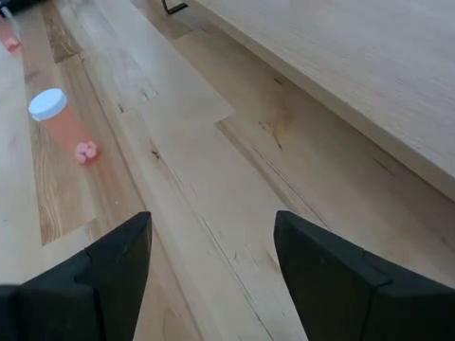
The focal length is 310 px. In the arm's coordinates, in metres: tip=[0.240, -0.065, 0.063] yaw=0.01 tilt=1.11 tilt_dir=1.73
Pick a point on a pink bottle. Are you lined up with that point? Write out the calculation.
Pink bottle: at (51, 112)
Going straight down, the gripper lands at: (246, 294)
Error right in the image ≈ -0.113 m
Error up in the image ≈ 0.115 m
Image right, in the arm's axes = (cos(yaw), sin(yaw)) = (cos(0.01), sin(0.01)) = (1.000, 0.010)
Image up, in the arm's axes = (-sin(yaw), cos(yaw)) = (-0.010, 1.000)
Move = error right * image right + error up * image up = -0.113 * (1.000, 0.010) + 0.115 * (-0.010, 1.000) = (-0.114, 0.114) m
Target = tip + move = (0.240, -0.065) + (-0.114, 0.114) = (0.126, 0.049) m
Distance to move = sqrt((-0.114)^2 + 0.114^2) = 0.161 m
Lined up (within 0.02 m)? 0.161 >= 0.02, so no
